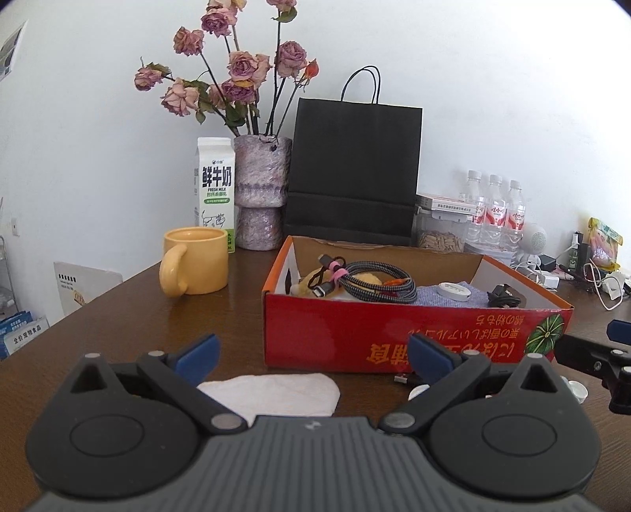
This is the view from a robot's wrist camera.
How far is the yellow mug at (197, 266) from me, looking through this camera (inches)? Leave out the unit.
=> 14.5
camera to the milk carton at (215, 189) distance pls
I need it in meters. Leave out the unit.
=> 0.532
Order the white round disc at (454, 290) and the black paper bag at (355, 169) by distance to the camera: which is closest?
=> white round disc
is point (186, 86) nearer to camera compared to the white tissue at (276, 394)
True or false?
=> False.
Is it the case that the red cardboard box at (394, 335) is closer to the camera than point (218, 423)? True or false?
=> False.
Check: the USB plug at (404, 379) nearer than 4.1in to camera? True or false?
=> False.
